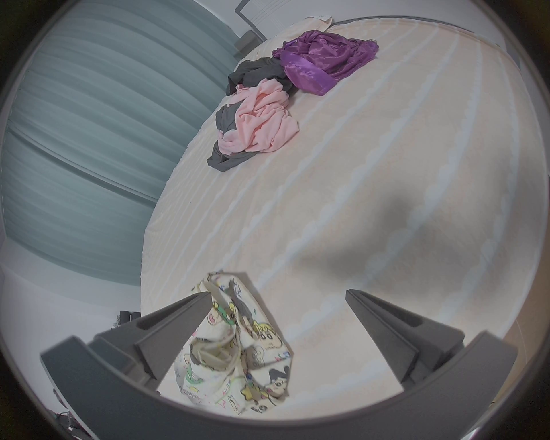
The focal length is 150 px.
Q1. Is the spot at pixel (248, 320) more in the foreground than the spot at pixel (363, 184)?
A1. no

Q2. Distance of the spot at pixel (357, 249) from the lens in centimeters?
A2. 13.2

Q3. I want to know how far the spot at pixel (360, 343) is from the camera. Give it in centimeters.
A3. 10.0

